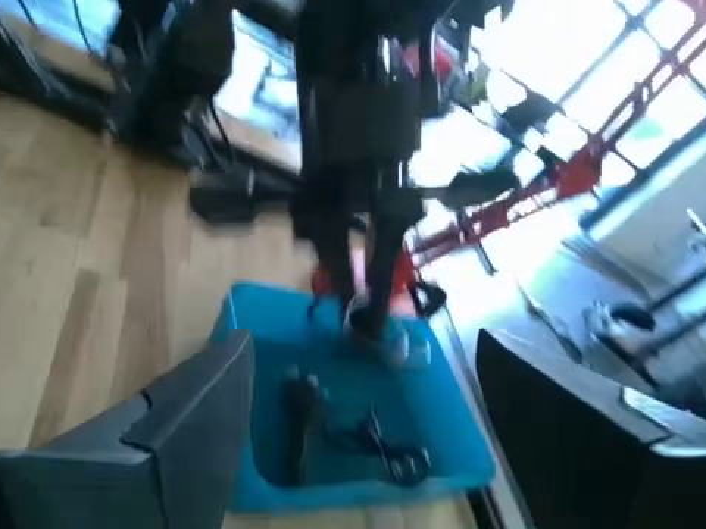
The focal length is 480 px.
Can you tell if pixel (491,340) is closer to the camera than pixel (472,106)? yes
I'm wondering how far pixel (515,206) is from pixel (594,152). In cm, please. 10 centimetres
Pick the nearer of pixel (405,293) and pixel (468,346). pixel (405,293)
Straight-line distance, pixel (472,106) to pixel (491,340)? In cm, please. 278 centimetres
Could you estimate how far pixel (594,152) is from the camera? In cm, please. 51 centimetres
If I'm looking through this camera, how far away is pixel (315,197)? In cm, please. 26 centimetres
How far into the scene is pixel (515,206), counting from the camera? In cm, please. 56 centimetres
